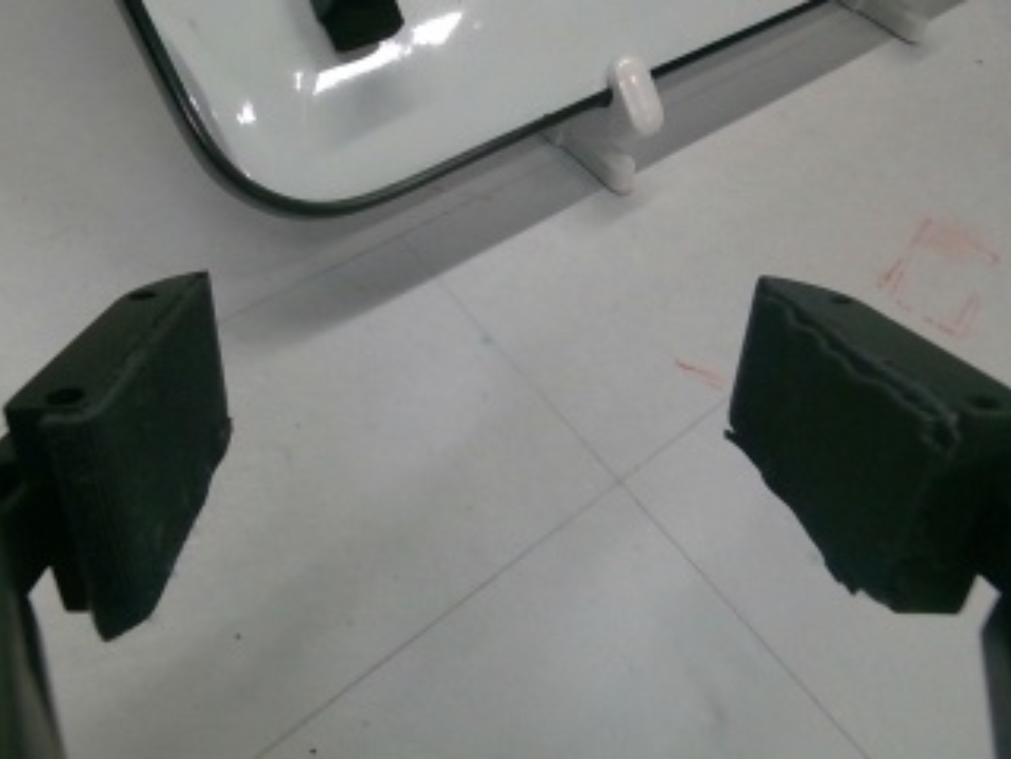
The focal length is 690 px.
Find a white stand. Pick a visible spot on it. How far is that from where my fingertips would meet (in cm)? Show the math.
Where the fingertips would meet: at (469, 350), depth ≈ 10.8 cm
White stand: at (595, 137), depth ≈ 20.8 cm
Forward = object depth - fingertip depth = 20.8 - 10.8 = 10.0 cm
Right of the fingertips ≈ 4.3 cm
Down from the fingertips ≈ -6.9 cm
Distance = √(forward² + right² + down²) = √(10.0² + 4.3² + (-6.9)²) = 12.9 cm
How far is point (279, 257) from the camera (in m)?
0.191
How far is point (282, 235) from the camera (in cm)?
19.5
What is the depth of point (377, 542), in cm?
15.0
